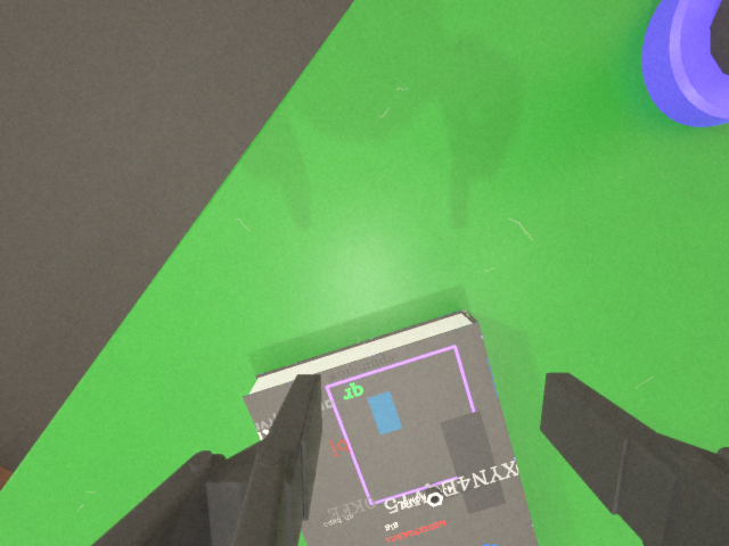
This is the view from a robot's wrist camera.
Prompt: Going 4.5 cm along the direction the fingers point: short of the book seen at (408, 441) still?
Response: yes

Prompt: which way in the cam pic up or down so the jaws face the nut seen at (434, 493)
Response: down

Prompt: Estimate the distance between the fingertips and point (263, 132). Measure in centimetres.
Response: around 17.6 cm

Prompt: What's the image-vertical offset of the book seen at (408, 441) from the gripper's line in the wrist camera, in centimetres?
Response: 7.5 cm down

Prompt: Current distance from fingertips to point (725, 214), in centimetres?
Response: around 25.0 cm

Prompt: The nut seen at (434, 493) left of the gripper?
Response: no

Prompt: What's the vertical misalignment between the gripper heading and point (150, 444), seen in the wrist cam, in centimetres?
Response: 9.3 cm down

